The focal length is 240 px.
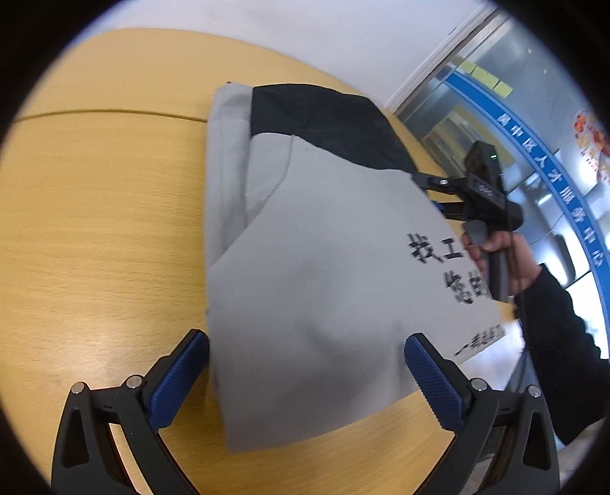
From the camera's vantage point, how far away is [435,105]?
803mm

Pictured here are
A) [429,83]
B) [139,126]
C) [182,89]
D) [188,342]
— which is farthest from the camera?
[429,83]

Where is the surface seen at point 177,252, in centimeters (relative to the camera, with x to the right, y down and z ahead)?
(-9.1, -0.6, 15.1)

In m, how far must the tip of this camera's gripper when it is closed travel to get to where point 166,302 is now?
0.090

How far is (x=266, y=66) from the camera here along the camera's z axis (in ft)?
1.634

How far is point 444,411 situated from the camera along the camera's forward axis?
0.062 m

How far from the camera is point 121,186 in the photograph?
151 mm

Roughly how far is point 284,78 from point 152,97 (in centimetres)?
39.3

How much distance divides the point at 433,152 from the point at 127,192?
112.4 cm

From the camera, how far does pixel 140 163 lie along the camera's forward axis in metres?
0.169

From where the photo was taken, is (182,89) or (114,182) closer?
(114,182)

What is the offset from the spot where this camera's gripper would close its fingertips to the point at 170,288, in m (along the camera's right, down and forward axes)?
(-0.089, -0.016, 0.007)

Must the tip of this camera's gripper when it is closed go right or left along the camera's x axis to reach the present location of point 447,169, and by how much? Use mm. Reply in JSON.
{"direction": "right", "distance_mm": 631}

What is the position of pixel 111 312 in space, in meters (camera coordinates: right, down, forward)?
(-0.122, 0.033, 0.108)

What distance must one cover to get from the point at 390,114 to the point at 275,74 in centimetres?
70.5

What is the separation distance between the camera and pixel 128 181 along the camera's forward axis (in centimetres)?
15.6

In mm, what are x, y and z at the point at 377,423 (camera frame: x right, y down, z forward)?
(61, 137, 153)

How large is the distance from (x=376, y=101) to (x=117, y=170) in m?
1.100

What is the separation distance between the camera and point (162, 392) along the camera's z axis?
0.064m

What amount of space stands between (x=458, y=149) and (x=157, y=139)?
3.500ft

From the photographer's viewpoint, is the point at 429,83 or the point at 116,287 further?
the point at 429,83

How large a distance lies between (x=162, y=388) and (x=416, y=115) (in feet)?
4.262

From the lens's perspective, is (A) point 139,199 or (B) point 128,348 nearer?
(B) point 128,348

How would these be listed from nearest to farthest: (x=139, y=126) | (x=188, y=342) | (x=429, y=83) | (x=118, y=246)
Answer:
1. (x=188, y=342)
2. (x=118, y=246)
3. (x=139, y=126)
4. (x=429, y=83)

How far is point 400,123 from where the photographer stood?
3.023ft

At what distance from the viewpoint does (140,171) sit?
0.545 ft

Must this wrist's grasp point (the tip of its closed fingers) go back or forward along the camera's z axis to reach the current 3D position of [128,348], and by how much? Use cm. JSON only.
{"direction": "back", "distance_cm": 2.6}
